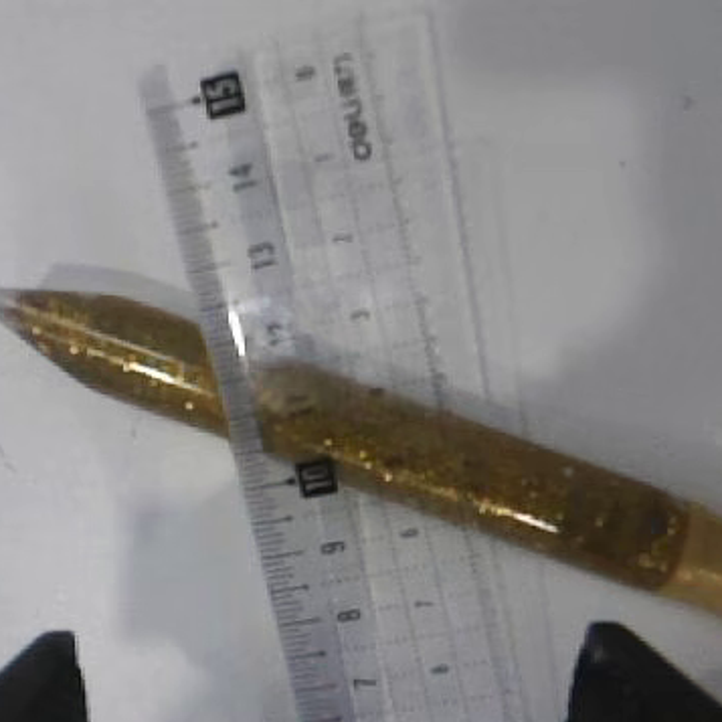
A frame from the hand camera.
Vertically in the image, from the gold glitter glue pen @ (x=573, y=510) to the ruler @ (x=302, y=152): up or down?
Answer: up
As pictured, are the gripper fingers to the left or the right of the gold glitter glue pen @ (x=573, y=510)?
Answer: left
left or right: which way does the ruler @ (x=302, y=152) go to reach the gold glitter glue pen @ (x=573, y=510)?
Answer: right
